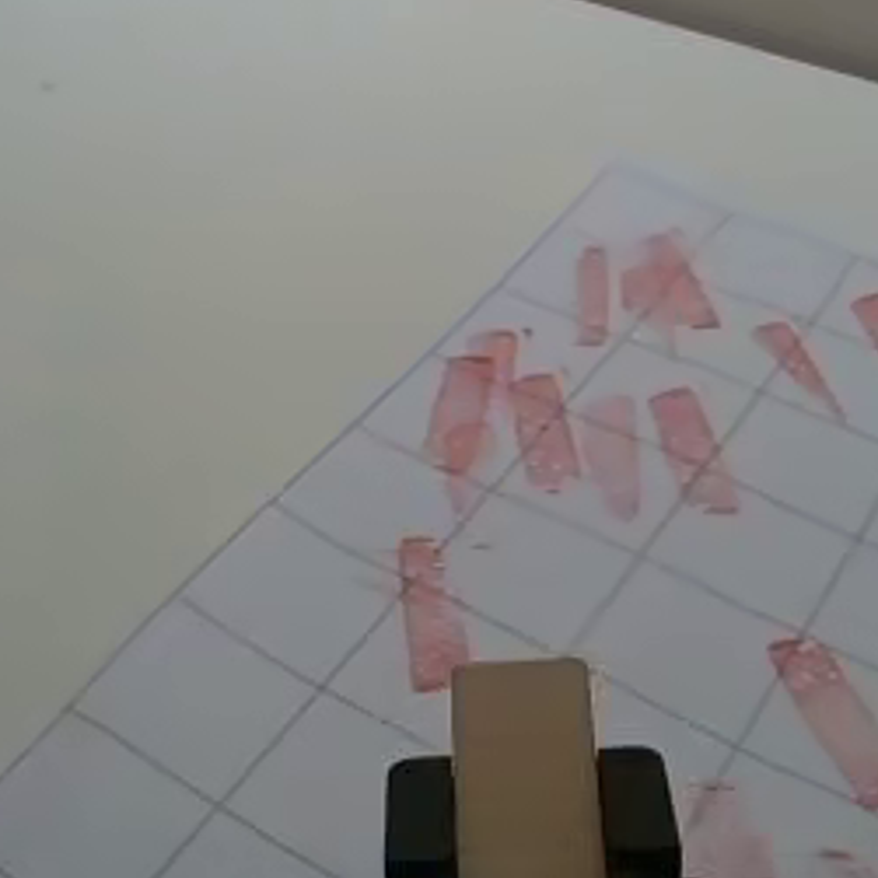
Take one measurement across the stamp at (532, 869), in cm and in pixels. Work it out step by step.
Physical span ~ 1.8 cm
Edges: (457, 873), (611, 865)
Span in pixels = sqrt((611 - 457)**2 + (873 - 865)**2) = 154 px
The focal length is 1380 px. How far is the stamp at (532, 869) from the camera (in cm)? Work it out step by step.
Depth = focal length * physical span / span in pixels = 1380 * 1.8 / 154 = 16.1 cm
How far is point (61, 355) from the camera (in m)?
0.35
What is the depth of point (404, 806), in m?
0.16
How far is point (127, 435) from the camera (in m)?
0.33
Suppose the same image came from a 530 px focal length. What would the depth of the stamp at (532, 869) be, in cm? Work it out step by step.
Depth = focal length * physical span / span in pixels = 530 * 1.8 / 154 = 6.2 cm
